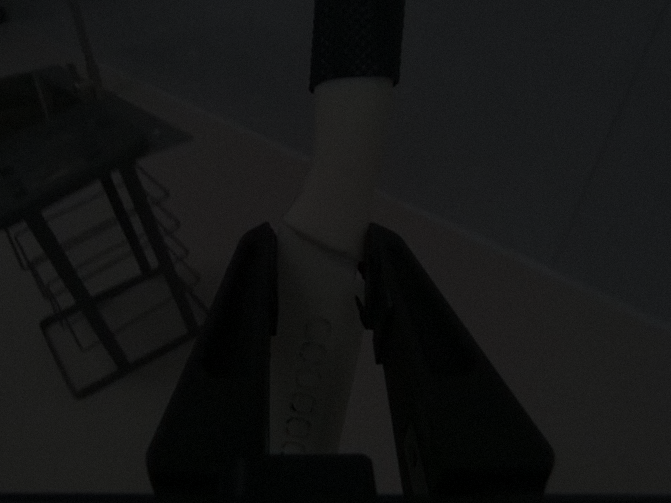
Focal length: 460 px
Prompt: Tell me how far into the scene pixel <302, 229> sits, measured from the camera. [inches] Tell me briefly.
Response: 4.4 inches.

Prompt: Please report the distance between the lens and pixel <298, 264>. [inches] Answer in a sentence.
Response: I'd say 4.5 inches.

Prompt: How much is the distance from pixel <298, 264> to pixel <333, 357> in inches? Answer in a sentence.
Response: It's about 1.1 inches.

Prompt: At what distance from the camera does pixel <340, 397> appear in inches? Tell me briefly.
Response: Roughly 5.0 inches from the viewpoint.

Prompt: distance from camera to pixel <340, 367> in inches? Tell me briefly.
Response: Approximately 4.8 inches.

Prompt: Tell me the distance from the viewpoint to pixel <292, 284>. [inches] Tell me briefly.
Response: About 4.5 inches from the camera.

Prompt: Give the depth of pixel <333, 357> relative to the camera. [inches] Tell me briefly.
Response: Roughly 4.8 inches.

